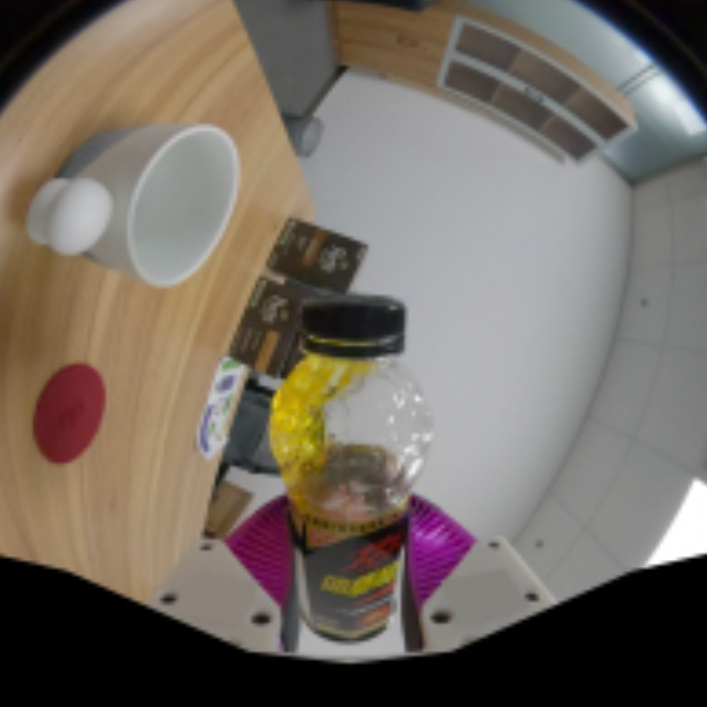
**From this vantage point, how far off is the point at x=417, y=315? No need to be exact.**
1.8 metres, roughly.

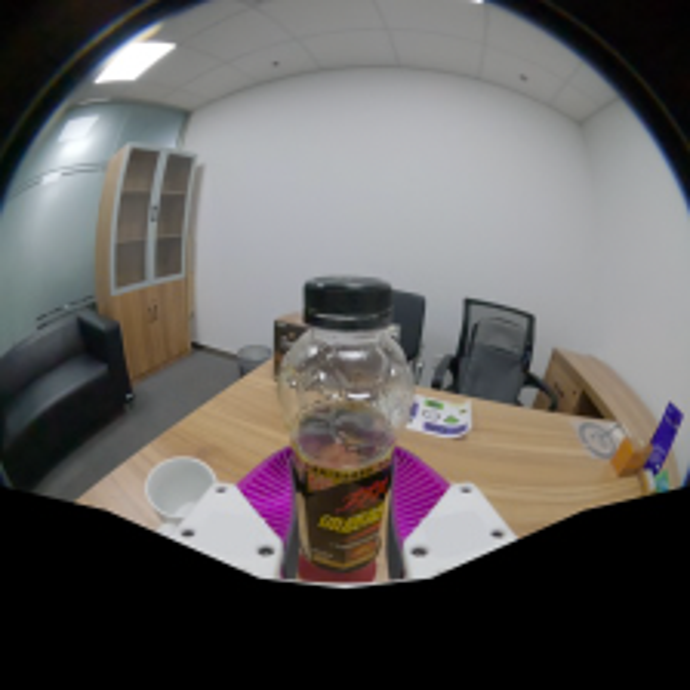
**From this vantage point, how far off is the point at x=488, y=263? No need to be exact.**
1.5 metres, roughly.

